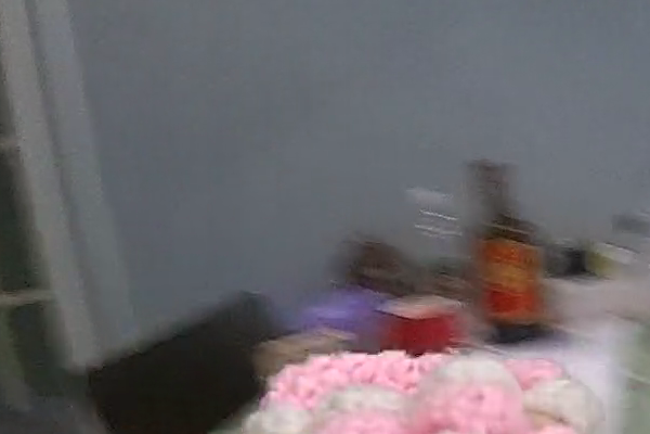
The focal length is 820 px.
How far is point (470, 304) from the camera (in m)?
1.165
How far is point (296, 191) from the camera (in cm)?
132.8
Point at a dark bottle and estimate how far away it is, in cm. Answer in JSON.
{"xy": [508, 250], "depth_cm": 106.4}
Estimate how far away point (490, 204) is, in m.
1.068
